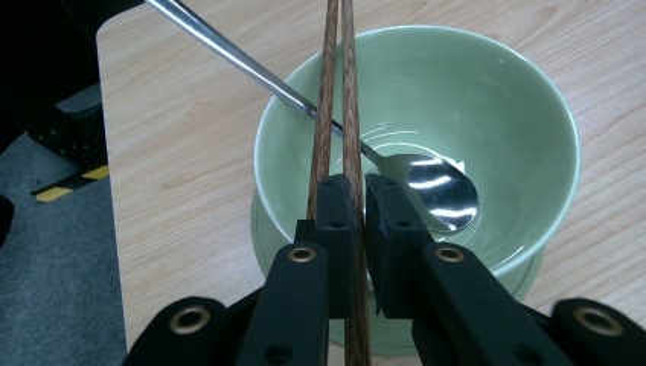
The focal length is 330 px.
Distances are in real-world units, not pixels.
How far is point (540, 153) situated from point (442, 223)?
0.160 feet

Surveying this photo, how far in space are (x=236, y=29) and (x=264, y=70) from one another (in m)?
0.176

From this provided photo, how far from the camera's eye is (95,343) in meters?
0.844

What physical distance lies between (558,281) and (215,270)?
17.7 centimetres

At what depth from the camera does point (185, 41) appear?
0.296 m

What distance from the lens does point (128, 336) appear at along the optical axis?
17.9 centimetres

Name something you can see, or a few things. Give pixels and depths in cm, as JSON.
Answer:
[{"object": "pale green ceramic bowl", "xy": [489, 99], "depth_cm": 15.2}]

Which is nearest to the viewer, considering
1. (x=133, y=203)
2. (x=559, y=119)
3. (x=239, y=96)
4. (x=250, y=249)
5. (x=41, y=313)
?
(x=559, y=119)

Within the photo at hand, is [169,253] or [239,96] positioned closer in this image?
[169,253]

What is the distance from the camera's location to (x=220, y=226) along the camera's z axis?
7.95 inches

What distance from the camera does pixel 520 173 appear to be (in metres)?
0.142

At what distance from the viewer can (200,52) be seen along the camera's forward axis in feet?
0.936

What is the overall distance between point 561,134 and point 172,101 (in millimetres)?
256

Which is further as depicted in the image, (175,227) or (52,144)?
(52,144)

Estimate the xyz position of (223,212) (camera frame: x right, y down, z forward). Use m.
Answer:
(-0.062, 0.019, 0.206)

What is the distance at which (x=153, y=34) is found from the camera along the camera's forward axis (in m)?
0.311

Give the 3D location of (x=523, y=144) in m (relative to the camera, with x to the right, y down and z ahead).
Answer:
(0.087, -0.017, 0.141)

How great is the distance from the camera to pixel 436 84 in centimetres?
16.6
